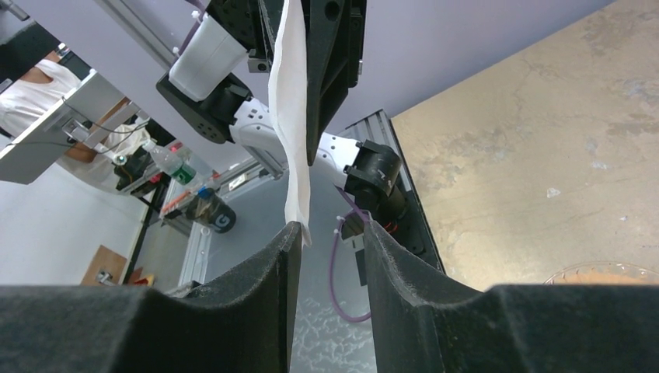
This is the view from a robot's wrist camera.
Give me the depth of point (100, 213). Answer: approximately 260.0 cm
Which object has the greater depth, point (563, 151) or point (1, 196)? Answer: point (1, 196)
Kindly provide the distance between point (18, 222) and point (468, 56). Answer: approximately 266.6 cm
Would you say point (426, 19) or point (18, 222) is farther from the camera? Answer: point (18, 222)
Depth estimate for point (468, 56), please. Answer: approximately 70.9 cm
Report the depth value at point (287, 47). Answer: approximately 14.6 cm
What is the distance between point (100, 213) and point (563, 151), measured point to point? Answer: approximately 302.8 cm
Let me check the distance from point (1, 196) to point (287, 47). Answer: approximately 277.6 cm
